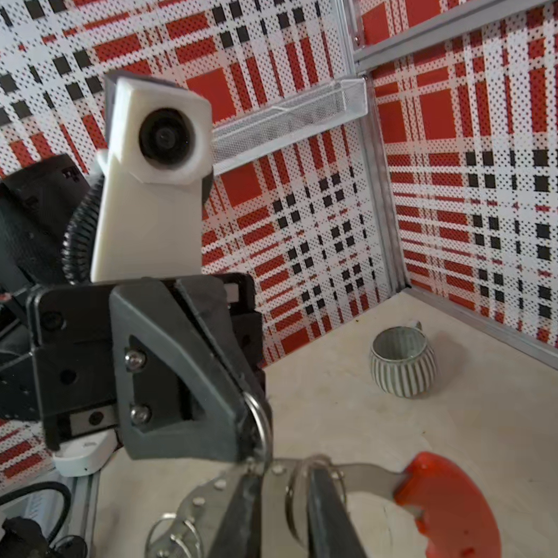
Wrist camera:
| estimated width of the ribbed grey cup seen at <406, 342> | 95 mm |
